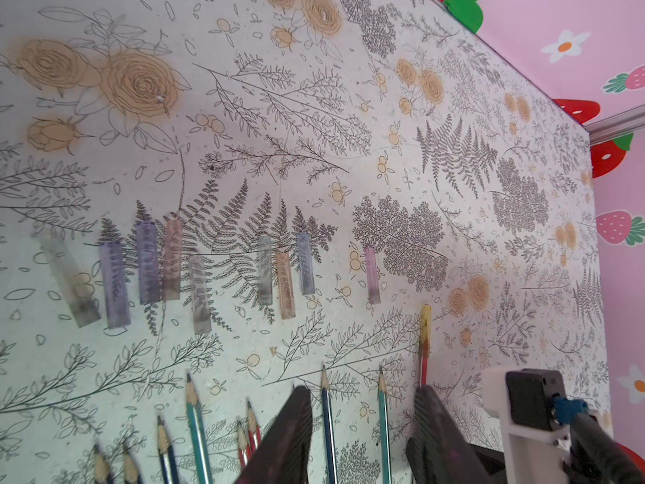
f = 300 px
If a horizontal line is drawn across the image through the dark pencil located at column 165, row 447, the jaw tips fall above it.
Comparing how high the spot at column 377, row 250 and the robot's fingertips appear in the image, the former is higher.
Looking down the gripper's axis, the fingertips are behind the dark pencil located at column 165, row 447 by 3.8 centimetres.
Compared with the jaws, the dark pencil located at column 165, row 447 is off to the left.
